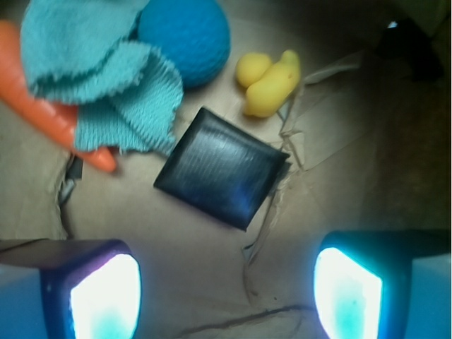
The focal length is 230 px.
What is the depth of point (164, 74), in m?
0.10
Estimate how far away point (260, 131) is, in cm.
13.2
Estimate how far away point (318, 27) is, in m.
0.13
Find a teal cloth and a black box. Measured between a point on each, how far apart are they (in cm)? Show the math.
Teal cloth: at (106, 78), depth ≈ 8.6 cm
Black box: at (222, 167), depth ≈ 10.7 cm
Offset across the image ≈ 5.6 cm
Depth offset = 10.7 - 8.6 = 2.1 cm
Total distance = √(offset across the image² + depth offset²) = √(5.6² + 2.1²) = 6.0 cm
